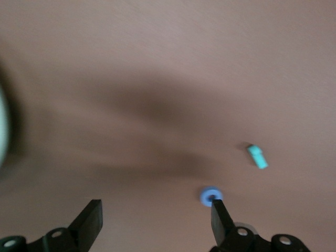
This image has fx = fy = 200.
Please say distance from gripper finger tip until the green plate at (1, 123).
157 millimetres.
